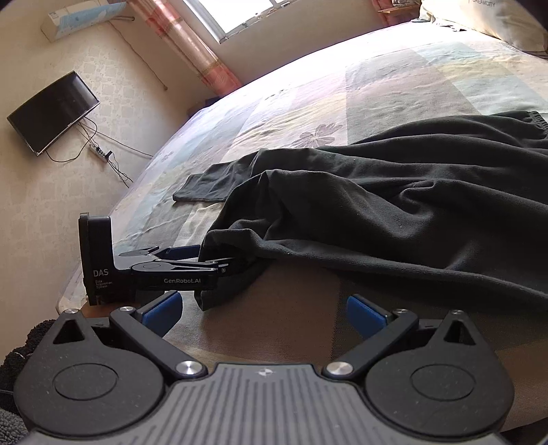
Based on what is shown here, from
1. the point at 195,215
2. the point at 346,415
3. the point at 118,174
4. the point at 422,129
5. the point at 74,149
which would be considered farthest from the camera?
the point at 118,174

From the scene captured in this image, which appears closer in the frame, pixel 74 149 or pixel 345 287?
pixel 345 287

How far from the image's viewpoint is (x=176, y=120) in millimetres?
2395

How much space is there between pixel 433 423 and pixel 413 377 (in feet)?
0.053

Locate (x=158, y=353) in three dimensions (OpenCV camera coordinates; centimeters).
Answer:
(-3.1, 3.4, 6.3)

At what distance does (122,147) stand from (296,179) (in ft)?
6.937

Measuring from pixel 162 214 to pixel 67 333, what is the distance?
2.044 ft

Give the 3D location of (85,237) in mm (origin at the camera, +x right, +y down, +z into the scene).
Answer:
(-177, 2, 205)

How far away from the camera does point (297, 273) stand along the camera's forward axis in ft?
0.924

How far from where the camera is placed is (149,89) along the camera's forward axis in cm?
210.5

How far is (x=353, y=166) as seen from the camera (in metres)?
0.313

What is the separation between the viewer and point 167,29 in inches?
72.96

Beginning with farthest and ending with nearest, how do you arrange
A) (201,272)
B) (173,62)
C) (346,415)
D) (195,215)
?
(173,62) > (195,215) > (201,272) > (346,415)

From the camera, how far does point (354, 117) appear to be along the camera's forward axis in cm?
43.5

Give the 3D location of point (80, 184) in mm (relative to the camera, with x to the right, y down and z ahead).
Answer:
(-1360, -378, 1486)

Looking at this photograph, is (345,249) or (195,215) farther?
(195,215)

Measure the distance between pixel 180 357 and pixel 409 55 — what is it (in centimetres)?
82.8

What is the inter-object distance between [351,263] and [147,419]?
0.182 meters

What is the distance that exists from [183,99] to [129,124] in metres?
0.829

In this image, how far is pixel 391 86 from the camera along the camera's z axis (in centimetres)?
44.0

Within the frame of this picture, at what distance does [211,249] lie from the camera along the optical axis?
0.993ft

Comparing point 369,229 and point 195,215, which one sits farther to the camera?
point 195,215

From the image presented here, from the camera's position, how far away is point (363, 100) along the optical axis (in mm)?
461
